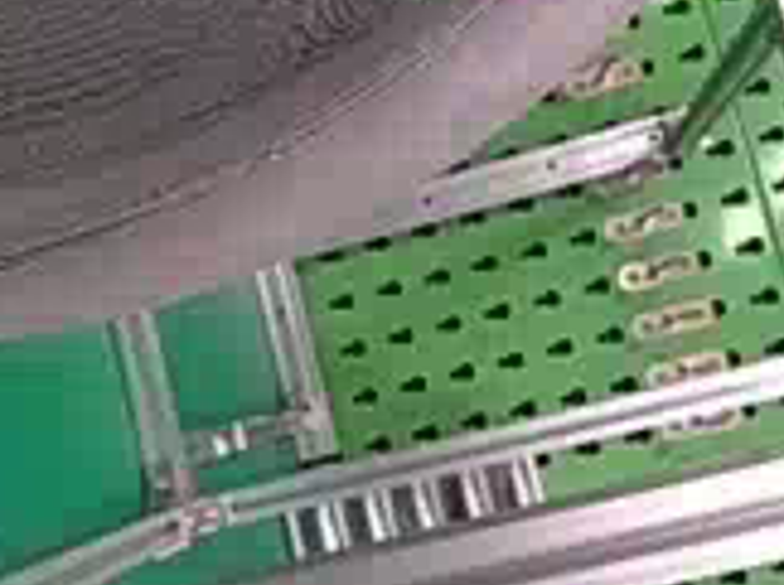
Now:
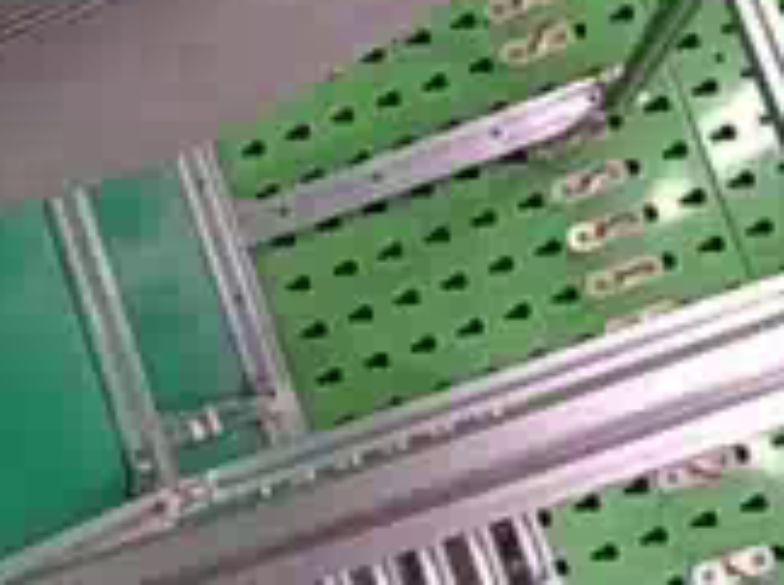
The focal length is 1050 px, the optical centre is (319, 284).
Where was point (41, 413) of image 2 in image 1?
[60, 426]
